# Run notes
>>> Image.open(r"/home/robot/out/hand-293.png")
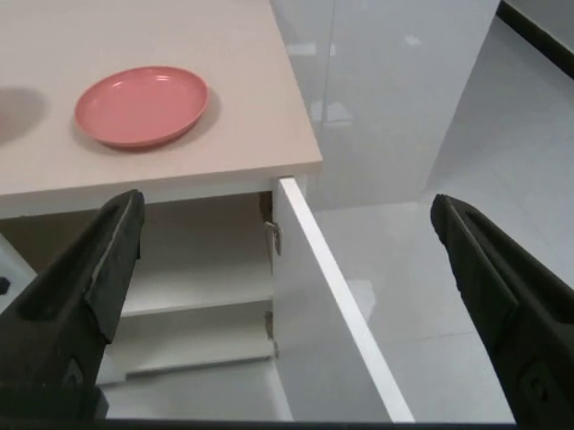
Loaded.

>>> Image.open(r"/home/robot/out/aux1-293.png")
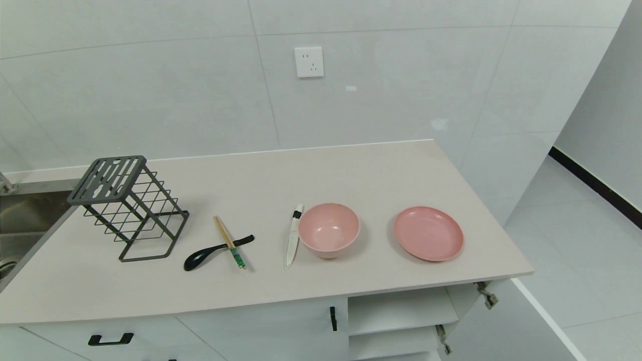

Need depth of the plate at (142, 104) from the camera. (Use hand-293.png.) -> ~53.4 cm
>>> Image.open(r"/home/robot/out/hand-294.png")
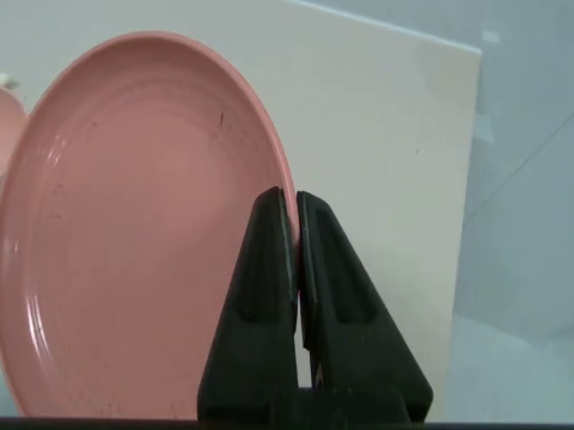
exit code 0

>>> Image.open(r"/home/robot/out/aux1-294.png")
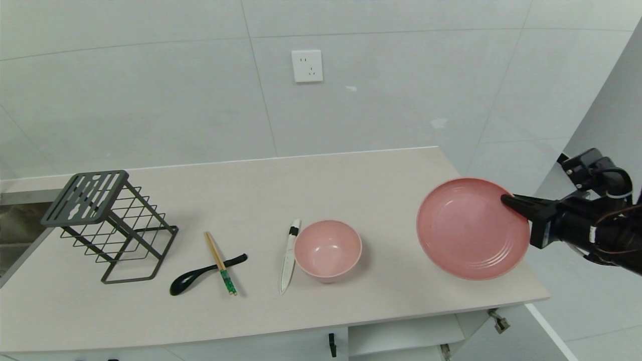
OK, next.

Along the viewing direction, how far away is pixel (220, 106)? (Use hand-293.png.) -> ~54.0 cm
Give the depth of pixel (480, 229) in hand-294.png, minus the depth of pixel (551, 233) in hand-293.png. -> -59.9 cm
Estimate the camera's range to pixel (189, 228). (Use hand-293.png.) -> ~86.1 cm
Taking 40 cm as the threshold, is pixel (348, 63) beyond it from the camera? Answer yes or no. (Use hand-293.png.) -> Yes
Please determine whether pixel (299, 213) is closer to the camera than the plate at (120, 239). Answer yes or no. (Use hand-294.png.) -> Yes
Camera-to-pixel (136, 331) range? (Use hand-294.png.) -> ~15.6 cm
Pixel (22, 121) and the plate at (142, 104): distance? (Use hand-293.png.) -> ~16.0 cm
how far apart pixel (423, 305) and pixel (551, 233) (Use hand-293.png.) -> ~65.0 cm
